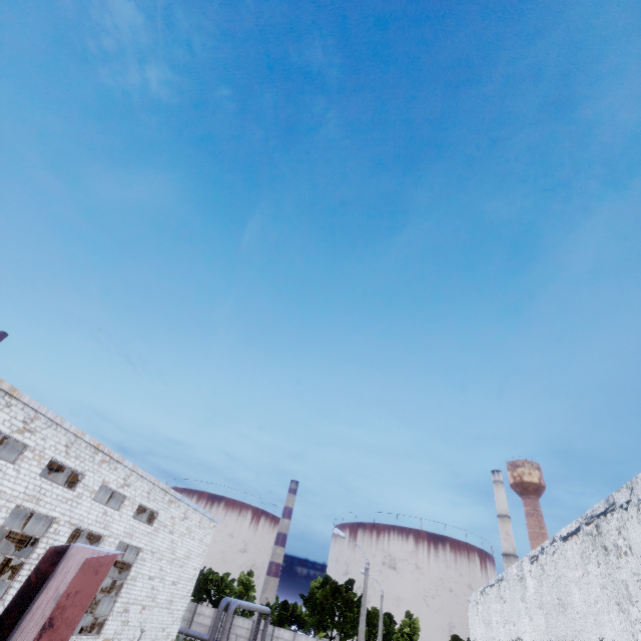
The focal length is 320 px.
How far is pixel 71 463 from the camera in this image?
20188 mm

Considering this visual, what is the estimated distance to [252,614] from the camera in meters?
45.3

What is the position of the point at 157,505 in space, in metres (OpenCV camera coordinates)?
(-13.79, 15.66, 27.16)

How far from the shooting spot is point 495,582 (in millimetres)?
11297

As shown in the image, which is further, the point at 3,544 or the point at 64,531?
the point at 3,544

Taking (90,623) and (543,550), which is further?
(90,623)

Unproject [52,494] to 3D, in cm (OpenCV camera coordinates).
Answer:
(-1599, 1037, 1912)

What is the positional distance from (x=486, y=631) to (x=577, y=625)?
9.55 metres

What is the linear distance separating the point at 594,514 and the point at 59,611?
7.85 metres

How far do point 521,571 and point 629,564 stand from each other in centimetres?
558

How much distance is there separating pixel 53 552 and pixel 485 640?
51.2 ft

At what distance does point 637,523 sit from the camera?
432 centimetres

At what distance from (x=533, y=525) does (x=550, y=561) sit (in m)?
85.0

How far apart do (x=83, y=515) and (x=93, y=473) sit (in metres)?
2.54

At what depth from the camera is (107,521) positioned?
22656 mm

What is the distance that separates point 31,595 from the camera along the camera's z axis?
5707mm

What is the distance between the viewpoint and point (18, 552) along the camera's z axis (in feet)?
89.0

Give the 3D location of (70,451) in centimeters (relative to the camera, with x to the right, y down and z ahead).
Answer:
(-1568, 820, 2011)

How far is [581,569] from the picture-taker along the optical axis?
5703 mm

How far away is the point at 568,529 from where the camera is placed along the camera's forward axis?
618 cm

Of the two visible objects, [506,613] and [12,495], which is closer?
[506,613]

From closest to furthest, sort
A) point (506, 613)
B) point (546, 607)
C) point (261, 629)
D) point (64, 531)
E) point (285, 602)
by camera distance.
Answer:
point (546, 607)
point (506, 613)
point (64, 531)
point (261, 629)
point (285, 602)

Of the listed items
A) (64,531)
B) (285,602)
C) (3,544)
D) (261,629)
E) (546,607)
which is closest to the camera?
(546,607)
